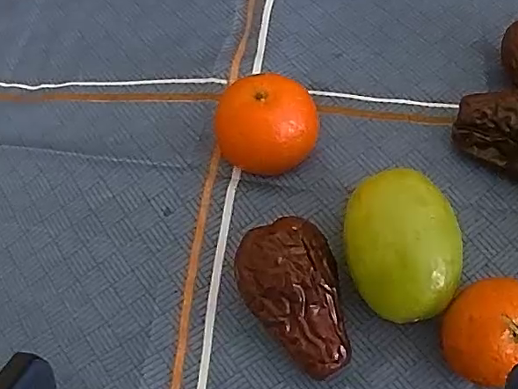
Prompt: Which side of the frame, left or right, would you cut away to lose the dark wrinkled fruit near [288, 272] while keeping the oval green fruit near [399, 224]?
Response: left

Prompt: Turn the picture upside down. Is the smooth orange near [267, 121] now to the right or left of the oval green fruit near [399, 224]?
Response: right

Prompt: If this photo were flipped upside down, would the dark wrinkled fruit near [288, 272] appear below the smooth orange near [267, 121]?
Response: no

